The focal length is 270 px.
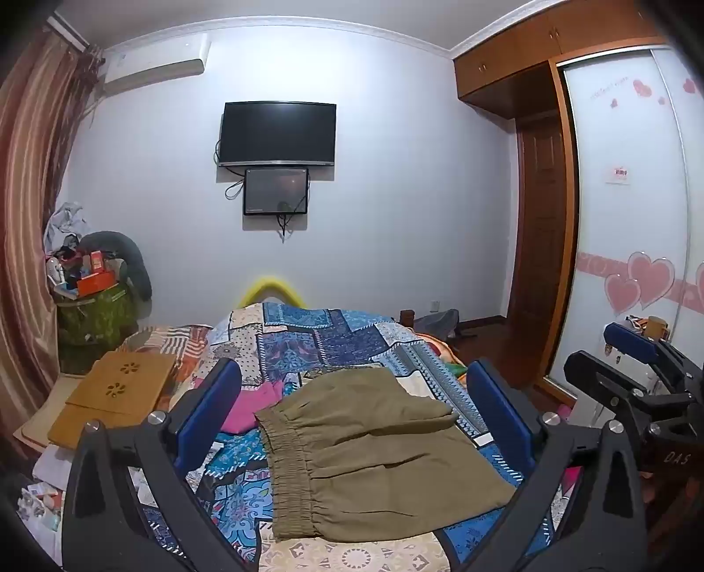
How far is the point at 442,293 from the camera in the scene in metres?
2.124

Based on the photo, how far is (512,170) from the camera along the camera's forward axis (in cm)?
208.1

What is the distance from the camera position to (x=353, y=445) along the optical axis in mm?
383

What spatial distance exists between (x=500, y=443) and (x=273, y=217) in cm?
168.0

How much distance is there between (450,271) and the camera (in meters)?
2.098

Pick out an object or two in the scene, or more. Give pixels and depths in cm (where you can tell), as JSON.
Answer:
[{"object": "blue patchwork quilt", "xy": [317, 339], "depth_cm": 90.1}, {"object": "pink cloth", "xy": [260, 401]}, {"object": "elastic gathered waistband", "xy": [291, 480], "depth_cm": 29.1}]

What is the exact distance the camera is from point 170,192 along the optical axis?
1.348 m

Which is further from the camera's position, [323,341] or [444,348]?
[323,341]

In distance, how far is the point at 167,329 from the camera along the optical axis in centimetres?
99.9

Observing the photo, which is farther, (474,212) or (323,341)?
(474,212)

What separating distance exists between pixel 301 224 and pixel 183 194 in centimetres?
80.5

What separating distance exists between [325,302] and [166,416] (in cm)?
176.6

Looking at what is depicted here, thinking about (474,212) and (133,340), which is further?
(474,212)

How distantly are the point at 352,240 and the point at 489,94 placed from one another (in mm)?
1637

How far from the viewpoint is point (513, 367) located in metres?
1.615

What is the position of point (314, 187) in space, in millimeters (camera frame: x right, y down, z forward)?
(-244, -604, 1626)

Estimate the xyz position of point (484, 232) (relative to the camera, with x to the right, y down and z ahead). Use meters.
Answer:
(1.139, -0.435, 2.124)

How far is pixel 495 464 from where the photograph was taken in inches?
14.07
